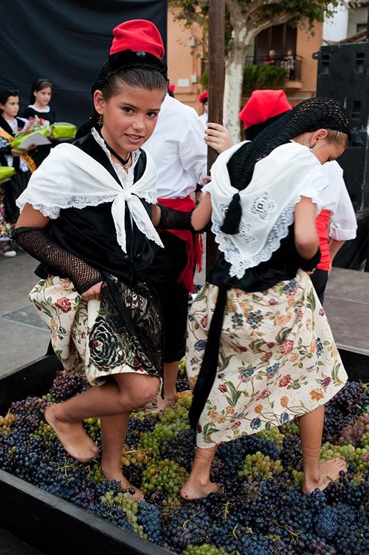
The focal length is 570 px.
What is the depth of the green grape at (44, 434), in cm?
246.3
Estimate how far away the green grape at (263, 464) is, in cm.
226.0
